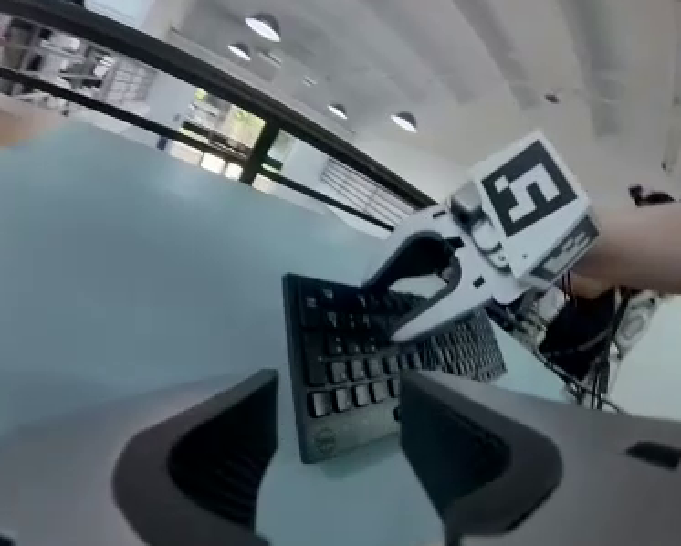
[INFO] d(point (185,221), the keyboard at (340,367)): 31.4 centimeters
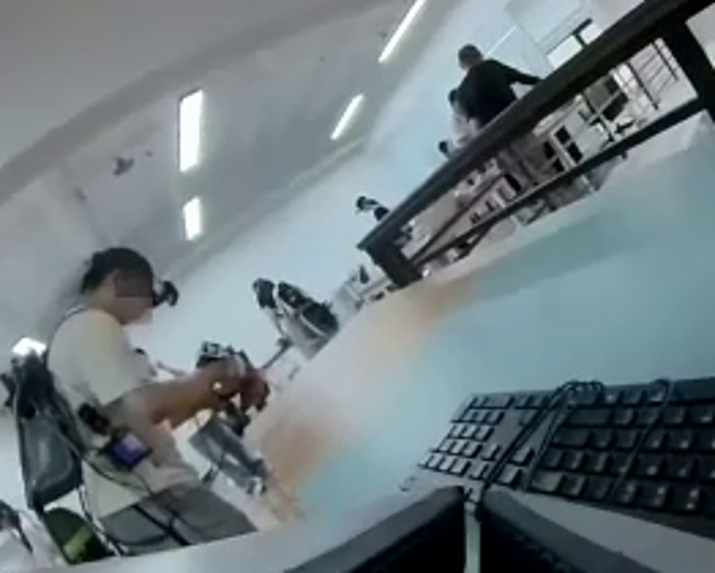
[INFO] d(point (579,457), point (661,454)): 5.8 centimeters
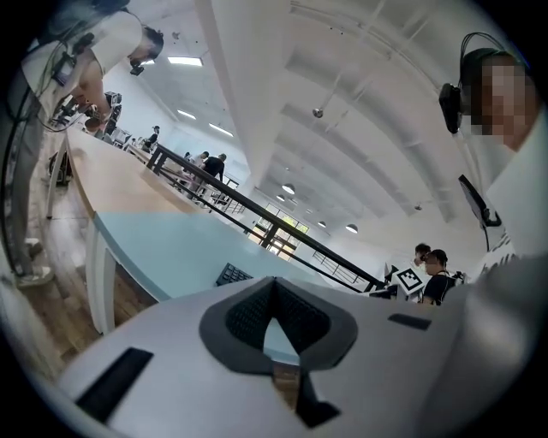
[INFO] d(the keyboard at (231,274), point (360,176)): 452.7 centimeters
